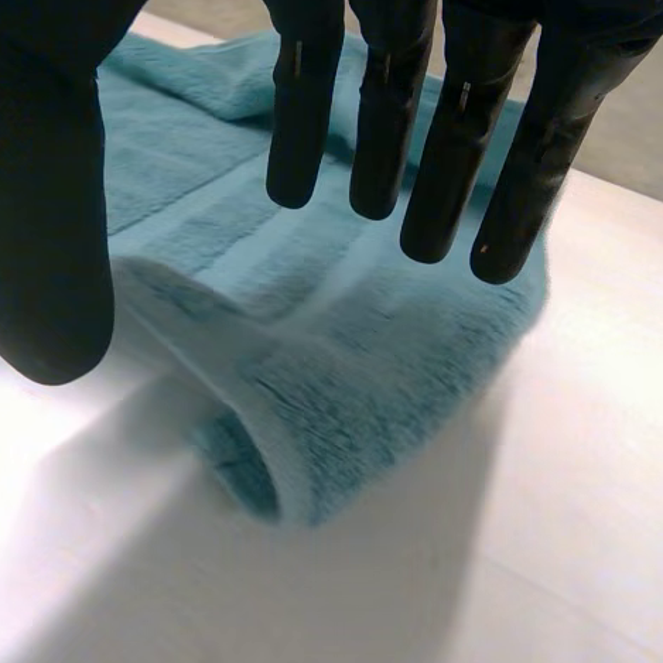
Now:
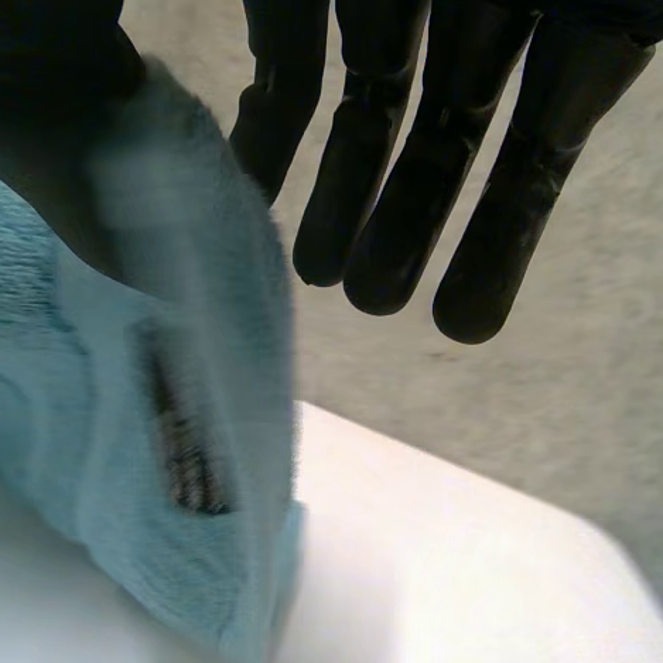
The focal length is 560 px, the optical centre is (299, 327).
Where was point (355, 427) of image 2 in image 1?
[623, 191]
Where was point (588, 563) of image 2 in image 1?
out of view
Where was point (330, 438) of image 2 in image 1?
[599, 198]
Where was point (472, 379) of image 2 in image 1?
out of view
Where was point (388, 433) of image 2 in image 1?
[662, 198]
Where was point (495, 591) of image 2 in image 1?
out of view
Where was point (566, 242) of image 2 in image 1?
out of view
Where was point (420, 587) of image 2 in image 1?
out of view
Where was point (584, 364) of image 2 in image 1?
out of view
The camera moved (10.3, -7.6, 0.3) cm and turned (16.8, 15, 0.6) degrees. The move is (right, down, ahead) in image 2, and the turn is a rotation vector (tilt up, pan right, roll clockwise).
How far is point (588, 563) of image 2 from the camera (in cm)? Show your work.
Match in image 1: out of view, so can't triangulate
Estimated depth ≈ 51.3 cm
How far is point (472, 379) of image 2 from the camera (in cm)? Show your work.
Match in image 1: out of view, so can't triangulate
Estimated depth ≈ 60.7 cm
